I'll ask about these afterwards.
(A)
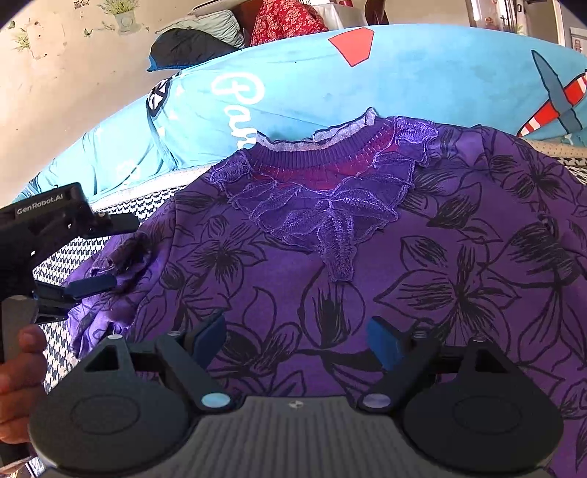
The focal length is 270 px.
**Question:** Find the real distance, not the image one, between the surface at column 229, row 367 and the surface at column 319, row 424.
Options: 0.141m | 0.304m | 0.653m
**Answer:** 0.141m

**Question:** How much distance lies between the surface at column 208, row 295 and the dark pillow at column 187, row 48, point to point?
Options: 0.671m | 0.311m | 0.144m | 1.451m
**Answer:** 1.451m

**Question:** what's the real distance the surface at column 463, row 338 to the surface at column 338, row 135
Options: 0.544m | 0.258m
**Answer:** 0.258m

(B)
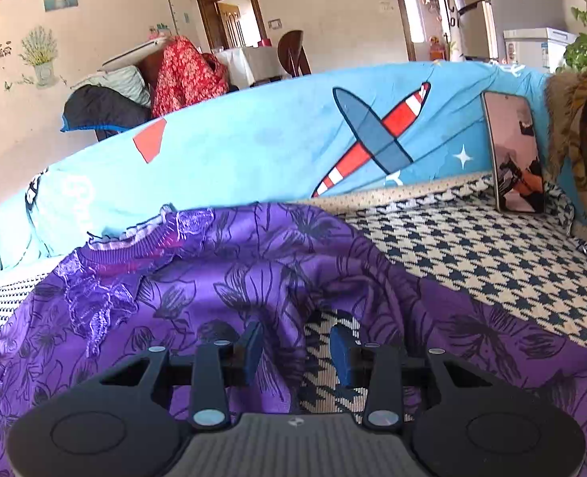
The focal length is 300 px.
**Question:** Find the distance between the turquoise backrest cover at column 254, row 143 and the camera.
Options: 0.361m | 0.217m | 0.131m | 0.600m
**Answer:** 0.361m

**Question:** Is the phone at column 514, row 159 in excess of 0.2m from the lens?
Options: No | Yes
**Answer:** Yes

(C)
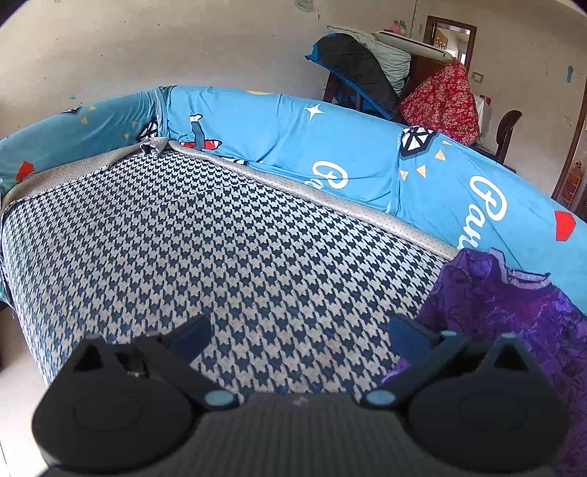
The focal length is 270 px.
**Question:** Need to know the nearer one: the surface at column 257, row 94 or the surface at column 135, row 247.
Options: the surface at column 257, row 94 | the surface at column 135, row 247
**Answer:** the surface at column 135, row 247

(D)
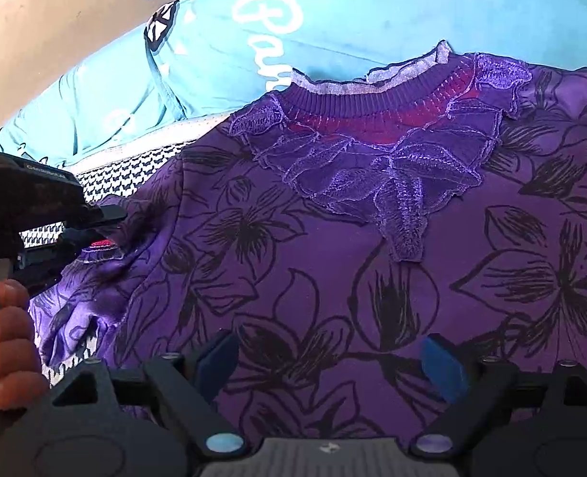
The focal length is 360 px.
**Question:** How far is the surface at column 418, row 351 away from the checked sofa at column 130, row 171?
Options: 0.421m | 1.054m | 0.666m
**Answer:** 0.421m

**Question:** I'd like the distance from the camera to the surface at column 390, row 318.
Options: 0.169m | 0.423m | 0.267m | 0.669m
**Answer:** 0.169m

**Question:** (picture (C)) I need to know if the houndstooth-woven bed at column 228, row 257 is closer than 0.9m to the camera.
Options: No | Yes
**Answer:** Yes

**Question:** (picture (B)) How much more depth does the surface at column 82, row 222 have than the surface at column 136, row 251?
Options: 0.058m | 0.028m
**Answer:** 0.058m

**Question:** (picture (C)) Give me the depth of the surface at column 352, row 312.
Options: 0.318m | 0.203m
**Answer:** 0.318m

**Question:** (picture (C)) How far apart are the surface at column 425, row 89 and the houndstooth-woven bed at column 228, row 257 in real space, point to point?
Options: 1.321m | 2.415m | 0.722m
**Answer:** 1.321m

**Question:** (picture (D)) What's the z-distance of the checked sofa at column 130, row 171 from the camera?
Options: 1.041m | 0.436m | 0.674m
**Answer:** 0.436m

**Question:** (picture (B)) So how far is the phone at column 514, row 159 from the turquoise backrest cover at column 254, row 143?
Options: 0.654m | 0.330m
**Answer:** 0.330m

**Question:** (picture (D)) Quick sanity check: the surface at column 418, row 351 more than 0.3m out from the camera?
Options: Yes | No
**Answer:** No

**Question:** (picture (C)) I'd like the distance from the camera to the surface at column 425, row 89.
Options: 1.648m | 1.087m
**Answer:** 1.087m

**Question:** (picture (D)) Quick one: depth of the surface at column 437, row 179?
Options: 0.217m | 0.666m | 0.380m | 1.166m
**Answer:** 0.217m

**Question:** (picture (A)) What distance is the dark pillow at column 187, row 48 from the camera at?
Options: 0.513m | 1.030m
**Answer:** 1.030m

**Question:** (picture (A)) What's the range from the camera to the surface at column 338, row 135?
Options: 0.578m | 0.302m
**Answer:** 0.302m

